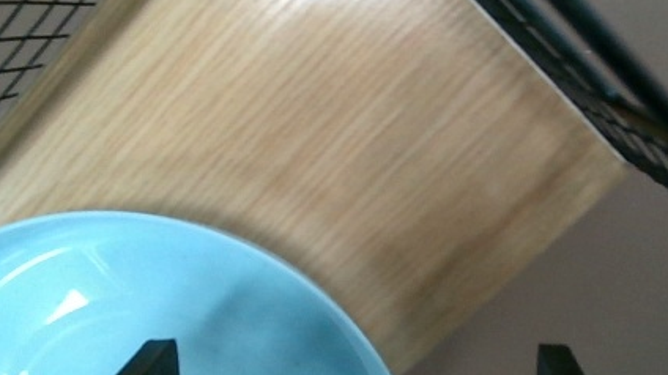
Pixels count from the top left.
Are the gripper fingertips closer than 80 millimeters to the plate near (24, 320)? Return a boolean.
False
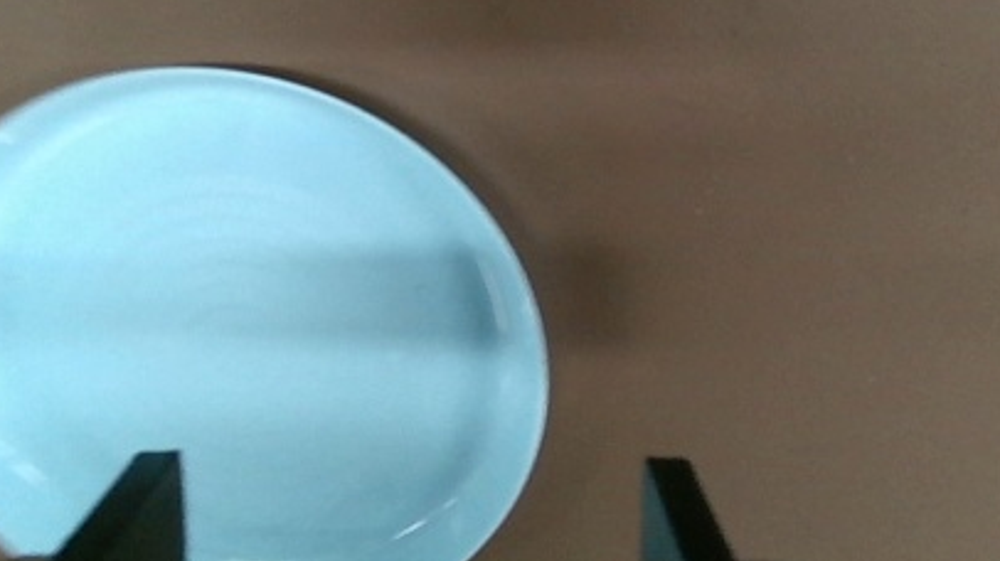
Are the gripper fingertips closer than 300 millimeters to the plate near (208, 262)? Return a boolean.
True
